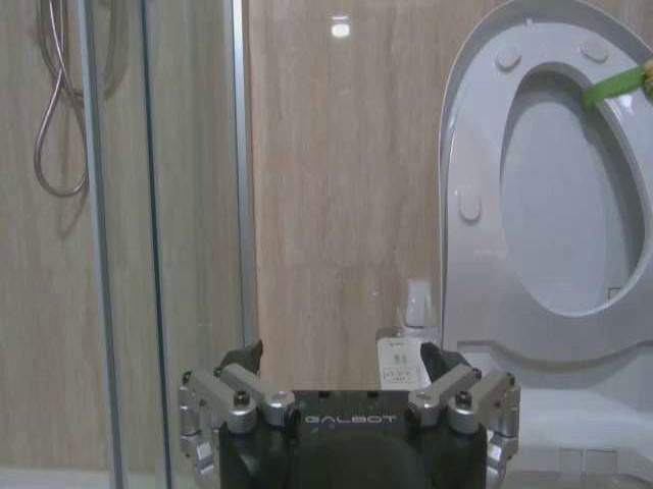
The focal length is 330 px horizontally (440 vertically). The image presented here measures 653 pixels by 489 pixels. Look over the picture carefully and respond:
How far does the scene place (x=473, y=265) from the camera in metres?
0.467

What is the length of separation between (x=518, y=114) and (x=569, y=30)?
112mm

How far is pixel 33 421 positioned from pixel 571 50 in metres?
1.350

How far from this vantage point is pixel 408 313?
637 mm

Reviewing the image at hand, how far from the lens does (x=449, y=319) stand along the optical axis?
48.3 centimetres

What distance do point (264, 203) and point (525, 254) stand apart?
0.572m

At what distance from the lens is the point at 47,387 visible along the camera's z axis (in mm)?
884

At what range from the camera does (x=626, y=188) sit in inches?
19.33

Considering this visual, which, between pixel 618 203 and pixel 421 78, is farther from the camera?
pixel 421 78

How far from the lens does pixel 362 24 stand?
78.2 centimetres

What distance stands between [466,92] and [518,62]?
84 millimetres

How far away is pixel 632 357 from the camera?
470 millimetres

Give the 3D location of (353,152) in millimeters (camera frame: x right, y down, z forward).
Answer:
(56, -180, 799)

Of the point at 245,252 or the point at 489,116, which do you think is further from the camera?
the point at 245,252

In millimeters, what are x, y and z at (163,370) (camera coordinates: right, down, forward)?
(-247, 132, 491)

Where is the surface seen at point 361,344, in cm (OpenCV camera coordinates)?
(7.7, 17.3, 82.3)

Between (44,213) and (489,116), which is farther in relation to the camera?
(44,213)

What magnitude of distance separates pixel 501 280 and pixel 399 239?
35.1cm

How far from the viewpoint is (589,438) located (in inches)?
18.34

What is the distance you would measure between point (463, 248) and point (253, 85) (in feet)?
1.960

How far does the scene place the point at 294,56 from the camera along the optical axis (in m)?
0.804
